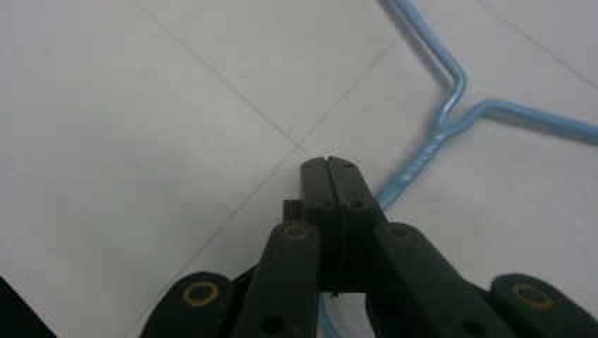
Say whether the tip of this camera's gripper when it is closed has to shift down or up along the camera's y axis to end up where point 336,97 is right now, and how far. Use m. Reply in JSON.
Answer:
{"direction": "up", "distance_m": 0.033}

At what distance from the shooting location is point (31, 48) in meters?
0.122

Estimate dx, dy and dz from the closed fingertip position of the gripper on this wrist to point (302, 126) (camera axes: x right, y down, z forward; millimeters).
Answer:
(-7, -22, 3)

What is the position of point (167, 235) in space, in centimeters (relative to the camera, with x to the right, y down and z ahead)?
(-4.8, 2.5, 11.1)

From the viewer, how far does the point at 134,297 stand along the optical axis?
108 millimetres

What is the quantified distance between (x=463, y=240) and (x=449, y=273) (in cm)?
6.3

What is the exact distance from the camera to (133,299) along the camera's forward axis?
108 millimetres

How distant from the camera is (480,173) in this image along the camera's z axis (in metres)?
0.112

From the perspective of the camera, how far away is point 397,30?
120 mm

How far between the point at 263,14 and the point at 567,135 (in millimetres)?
124

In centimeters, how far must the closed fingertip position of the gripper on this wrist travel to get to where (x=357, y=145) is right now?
2.0

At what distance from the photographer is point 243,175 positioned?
11.3 centimetres

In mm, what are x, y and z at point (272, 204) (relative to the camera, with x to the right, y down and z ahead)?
(-9, 13, 112)

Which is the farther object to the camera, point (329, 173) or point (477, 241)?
point (477, 241)

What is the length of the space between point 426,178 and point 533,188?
39 millimetres

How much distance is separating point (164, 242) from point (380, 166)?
0.274 ft

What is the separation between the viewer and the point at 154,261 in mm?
110

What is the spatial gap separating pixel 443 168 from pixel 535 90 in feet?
0.155

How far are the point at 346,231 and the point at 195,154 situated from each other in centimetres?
6.9

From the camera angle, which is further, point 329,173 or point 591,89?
point 591,89

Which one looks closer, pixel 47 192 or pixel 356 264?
pixel 356 264

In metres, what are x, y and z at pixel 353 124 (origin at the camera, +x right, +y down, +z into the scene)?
(0.021, -0.016, 0.115)

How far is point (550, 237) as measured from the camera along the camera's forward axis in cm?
10.8

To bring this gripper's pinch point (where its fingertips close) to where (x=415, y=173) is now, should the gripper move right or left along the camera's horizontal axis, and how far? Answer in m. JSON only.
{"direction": "right", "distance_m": 0.033}

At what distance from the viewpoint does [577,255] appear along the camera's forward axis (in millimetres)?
107
